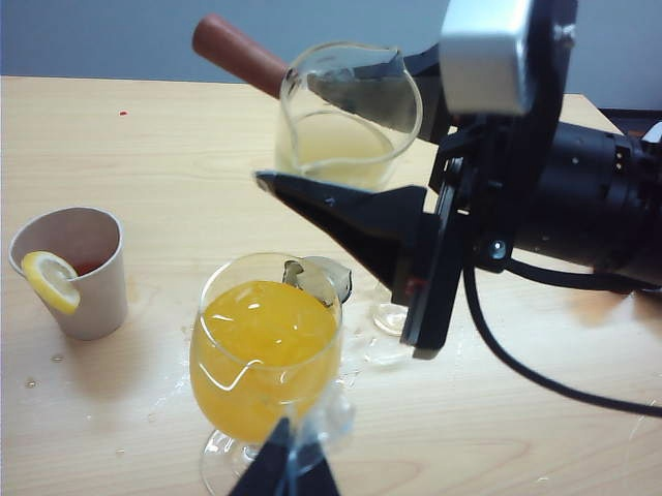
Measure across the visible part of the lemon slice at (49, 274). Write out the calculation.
Real span ≈ 4.4 cm
Edge pixels: (28, 254), (78, 303)
Span in pixels = sqrt((78 - 28)^2 + (303 - 254)^2) = 70 px
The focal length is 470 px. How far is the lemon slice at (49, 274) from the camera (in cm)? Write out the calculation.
Distance = focal length * real span / span in pixels = 470 * 4.4 / 70 = 29.5 cm
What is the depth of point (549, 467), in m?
0.391
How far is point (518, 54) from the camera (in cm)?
11.4
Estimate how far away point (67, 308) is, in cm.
31.1
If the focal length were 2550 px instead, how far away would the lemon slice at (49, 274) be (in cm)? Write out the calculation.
Distance = focal length * real span / span in pixels = 2550 * 4.4 / 70 = 160.3 cm
